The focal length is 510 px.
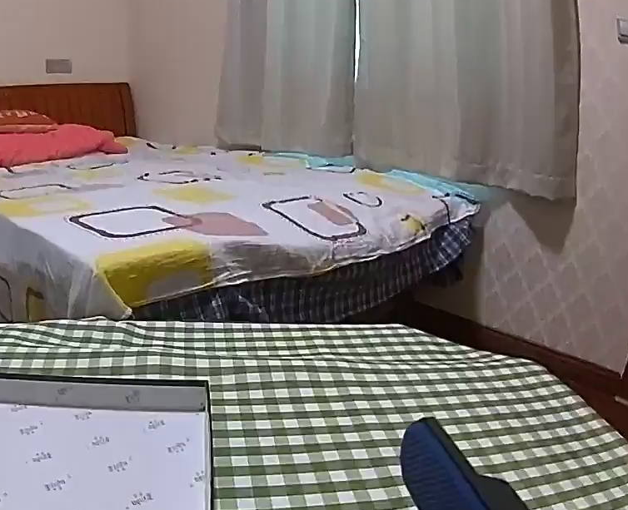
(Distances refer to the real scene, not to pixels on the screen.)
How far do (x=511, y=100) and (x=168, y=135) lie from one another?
6.366 feet

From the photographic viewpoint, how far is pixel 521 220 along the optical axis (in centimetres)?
171.0

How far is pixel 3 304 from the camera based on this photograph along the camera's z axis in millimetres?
960

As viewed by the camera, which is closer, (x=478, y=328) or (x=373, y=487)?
(x=373, y=487)

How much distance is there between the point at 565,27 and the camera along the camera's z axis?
1422 mm

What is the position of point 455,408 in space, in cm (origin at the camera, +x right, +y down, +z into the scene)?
(16.7, 16.9, 55.0)

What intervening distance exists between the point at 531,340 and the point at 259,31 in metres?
1.724

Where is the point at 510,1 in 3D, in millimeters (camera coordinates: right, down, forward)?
(712, -846, 1492)

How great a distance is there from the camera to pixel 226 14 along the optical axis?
2233mm

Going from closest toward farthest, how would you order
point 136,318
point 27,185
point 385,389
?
point 385,389
point 136,318
point 27,185

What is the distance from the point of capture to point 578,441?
0.497m

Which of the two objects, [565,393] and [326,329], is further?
[326,329]

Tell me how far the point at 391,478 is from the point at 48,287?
0.670 metres

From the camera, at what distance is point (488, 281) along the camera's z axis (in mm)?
1827

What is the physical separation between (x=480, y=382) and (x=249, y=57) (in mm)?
1999

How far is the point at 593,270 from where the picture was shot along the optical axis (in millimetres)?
1578

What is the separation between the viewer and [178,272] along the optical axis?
0.820 meters

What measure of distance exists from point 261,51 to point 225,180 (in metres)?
0.927

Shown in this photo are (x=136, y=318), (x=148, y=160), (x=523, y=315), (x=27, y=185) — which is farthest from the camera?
(x=148, y=160)

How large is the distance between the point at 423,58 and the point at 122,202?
47.24 inches

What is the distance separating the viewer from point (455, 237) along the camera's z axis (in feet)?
5.411

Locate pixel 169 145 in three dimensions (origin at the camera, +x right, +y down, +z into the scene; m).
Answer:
(-0.809, -0.640, 2.802)
